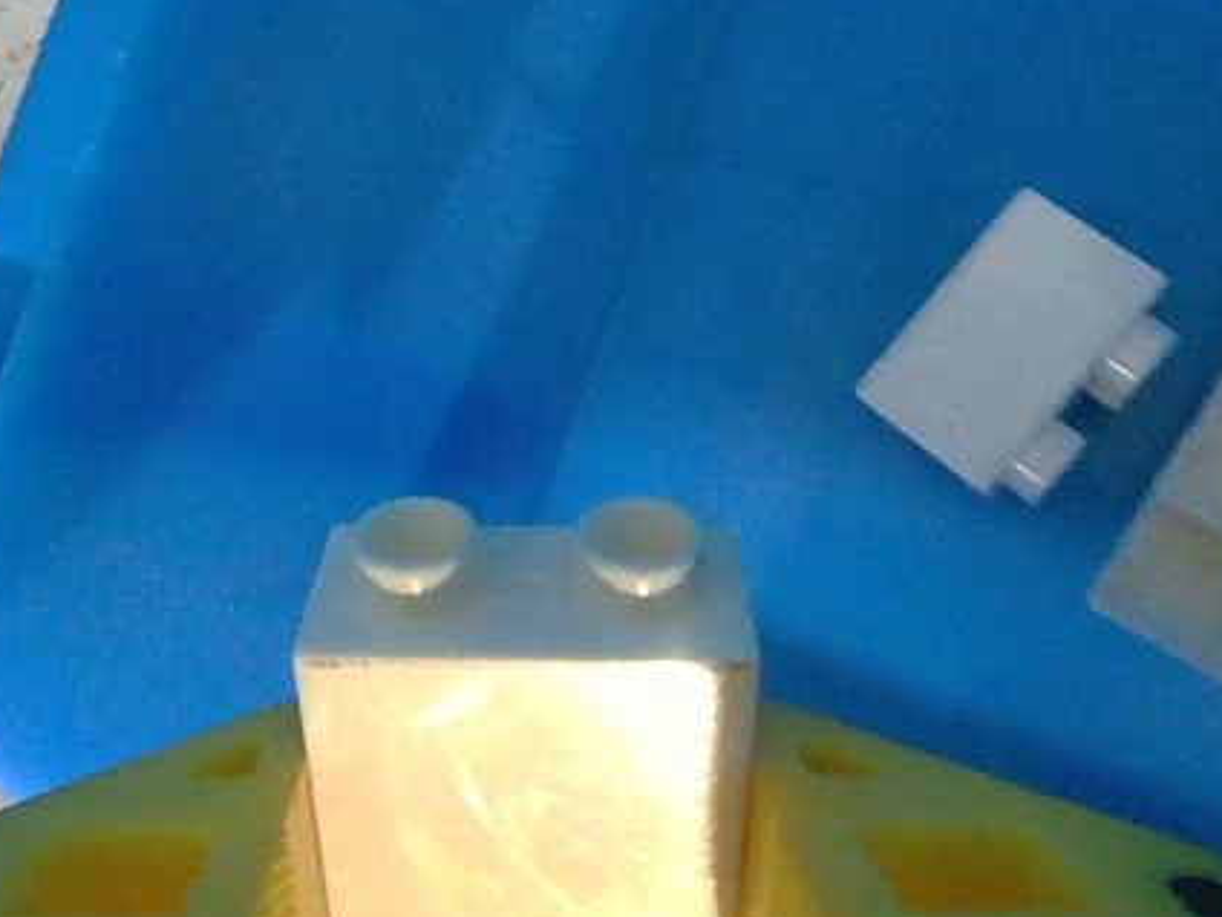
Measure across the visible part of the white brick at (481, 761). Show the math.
True span ≈ 3.1 cm
Endpoints: (305, 760), (746, 764)
Span in the image = √((746 - 305)² + (764 - 760)²) = 441 px
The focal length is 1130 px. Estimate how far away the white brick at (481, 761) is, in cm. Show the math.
Depth = focal length · true span / span in the image = 1130 · 3.1 / 441 = 7.9 cm
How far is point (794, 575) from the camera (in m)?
0.167
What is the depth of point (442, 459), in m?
0.151
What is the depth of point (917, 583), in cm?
16.0
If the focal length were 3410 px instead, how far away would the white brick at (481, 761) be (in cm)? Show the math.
Depth = focal length · true span / span in the image = 3410 · 3.1 / 441 = 24.0 cm
